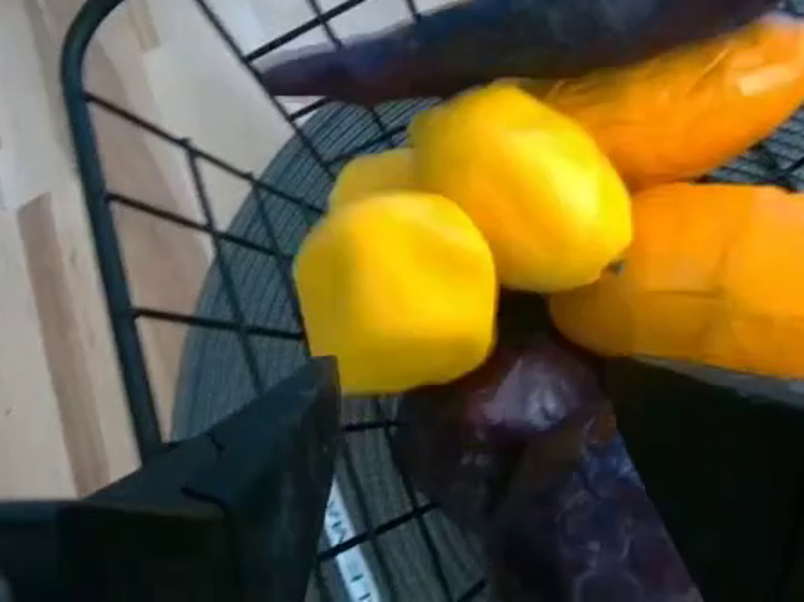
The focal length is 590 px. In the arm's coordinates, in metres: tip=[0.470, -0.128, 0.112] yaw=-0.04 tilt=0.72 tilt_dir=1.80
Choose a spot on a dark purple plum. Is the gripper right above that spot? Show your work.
Dark purple plum: at (514, 431)
Spot straight below the gripper: (509, 408)
Gap right in the image: about 0.001 m
Gap up in the image: about -0.006 m
Image right, in the arm's axes = (cos(yaw), sin(yaw)) = (cos(-0.04), sin(-0.04)) = (0.999, -0.040)
Image up, in the arm's axes = (-sin(yaw), cos(yaw)) = (0.040, 0.999)
Move = gap right * image right + gap up * image up = 0.001 * (0.999, -0.040) + (-0.006) * (0.040, 0.999) = (0.001, -0.006) m
Goal = tip + move = (0.470, -0.128) + (0.001, -0.006) = (0.471, -0.134) m
Length of the move = sqrt(0.001^2 + (-0.006)^2) = 0.006 m
Lined up (within 0.02 m)? 0.006 < 0.02, so yes
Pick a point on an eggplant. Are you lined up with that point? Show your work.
Eggplant: at (560, 17)
Spot straight below the gripper: (509, 408)
Gap right in the image: about 0.020 m
Gap up in the image: about 0.097 m
Image right, in the arm's axes = (cos(yaw), sin(yaw)) = (cos(-0.04), sin(-0.04)) = (0.999, -0.040)
Image up, in the arm's axes = (-sin(yaw), cos(yaw)) = (0.040, 0.999)
Move = gap right * image right + gap up * image up = 0.020 * (0.999, -0.040) + 0.097 * (0.040, 0.999) = (0.024, 0.096) m
Goal = tip + move = (0.470, -0.128) + (0.024, 0.096) = (0.494, -0.032) m
Length of the move = sqrt(0.024^2 + 0.096^2) = 0.099 m
Lined up (within 0.02 m)? 0.099 >= 0.02, so no
